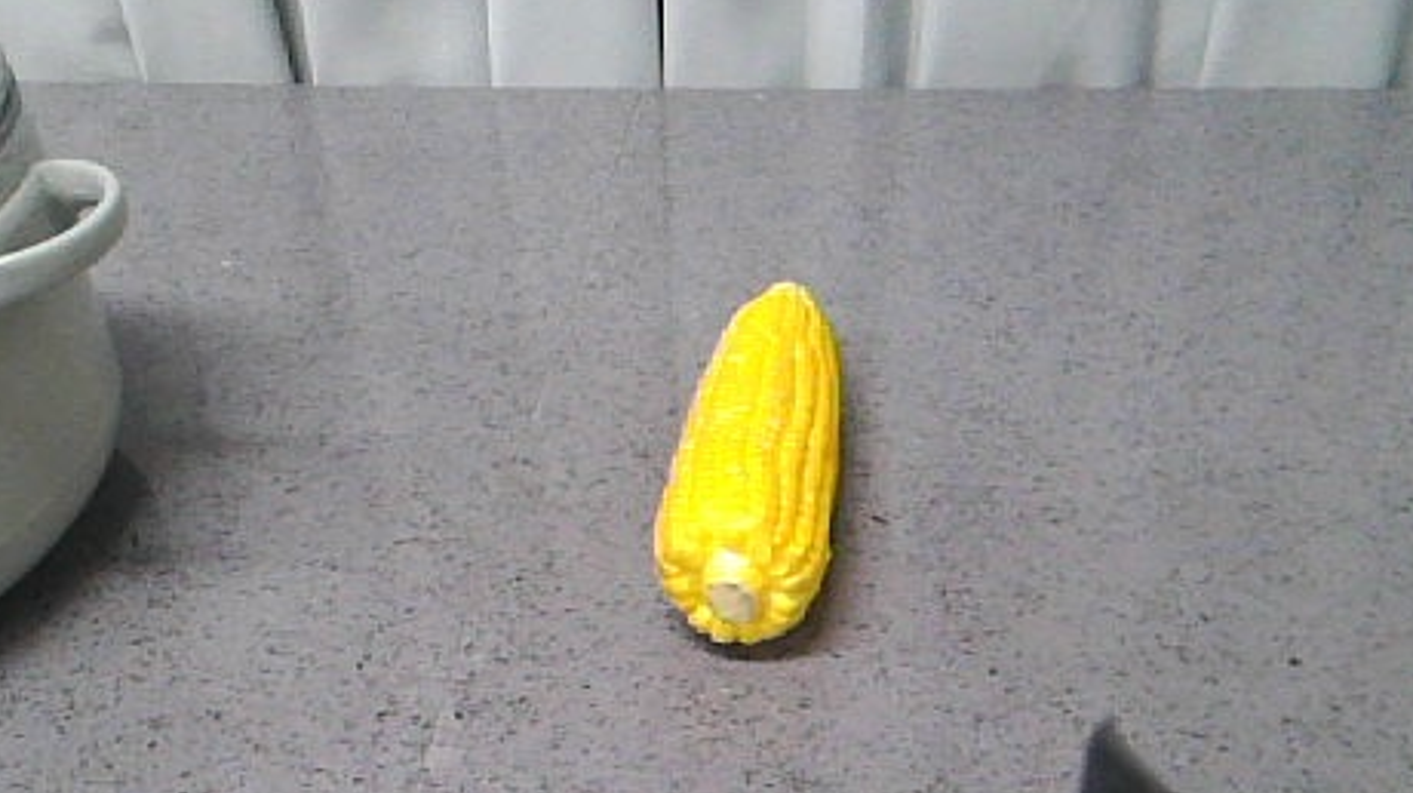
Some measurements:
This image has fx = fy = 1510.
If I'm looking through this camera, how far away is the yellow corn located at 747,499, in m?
0.424 metres.

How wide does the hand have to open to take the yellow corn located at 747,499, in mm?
49 millimetres.

